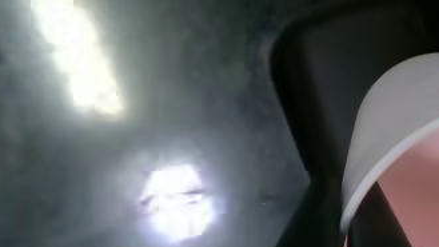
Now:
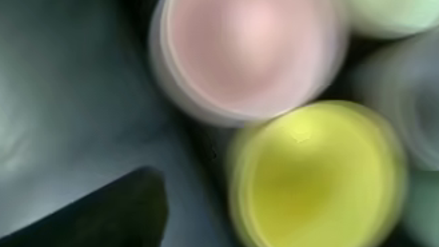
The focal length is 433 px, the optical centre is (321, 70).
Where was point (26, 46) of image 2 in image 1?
[184, 72]
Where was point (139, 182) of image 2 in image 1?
on the gripper
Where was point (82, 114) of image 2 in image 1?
[237, 158]
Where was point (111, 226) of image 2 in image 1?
on the gripper
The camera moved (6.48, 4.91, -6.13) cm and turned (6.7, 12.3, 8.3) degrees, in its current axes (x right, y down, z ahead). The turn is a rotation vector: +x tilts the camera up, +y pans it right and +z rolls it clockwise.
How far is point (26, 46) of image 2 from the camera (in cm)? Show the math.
Same point in image 1: (184, 72)
Lens distortion: small
Corrected for the turn = (184, 72) rotated by (-6.7, -12.3, -8.3) degrees = (76, 155)
Shift in y = 155 − 46 = 109 px
Pixels from centre = 155 − 70 = 85 px
Depth = (focal length × move down − pixels from centre × move ahead) / shift = (433 × 4.91 − 85 × (-6.13)) / 109 = (2126.03 − (-521.05)) / 109 = 2647.08 / 109 = 24.3 cm
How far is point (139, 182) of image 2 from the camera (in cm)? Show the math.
Same point in image 1: it moves with the camera, so can't triangulate
Depth by eye ≈ 9.2 cm
